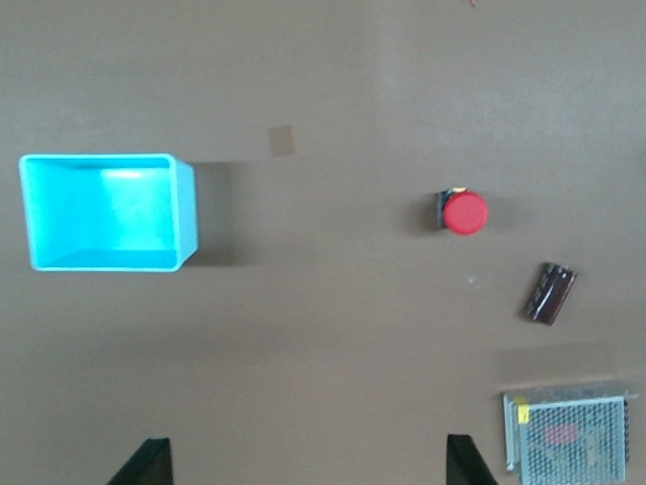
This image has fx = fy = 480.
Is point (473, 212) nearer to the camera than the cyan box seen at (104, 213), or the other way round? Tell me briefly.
Should be point (473, 212).
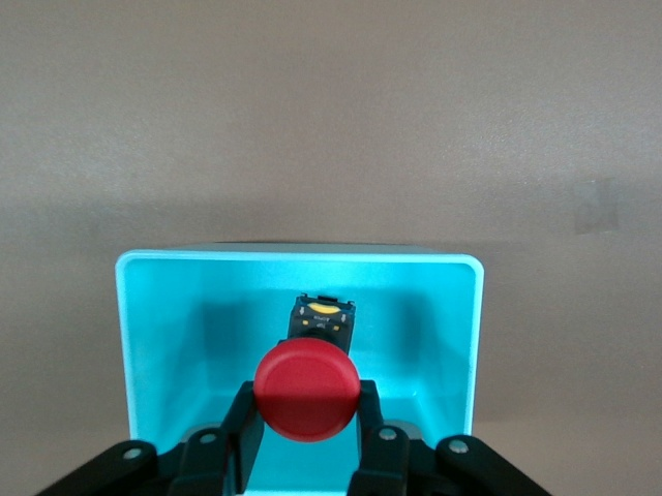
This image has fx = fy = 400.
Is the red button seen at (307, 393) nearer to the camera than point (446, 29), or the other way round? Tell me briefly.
Should be the red button seen at (307, 393).
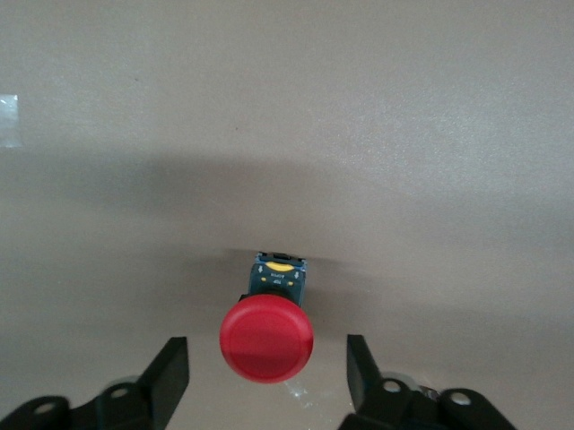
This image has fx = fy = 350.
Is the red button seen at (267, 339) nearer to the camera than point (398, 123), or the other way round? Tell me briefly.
Should be the red button seen at (267, 339).
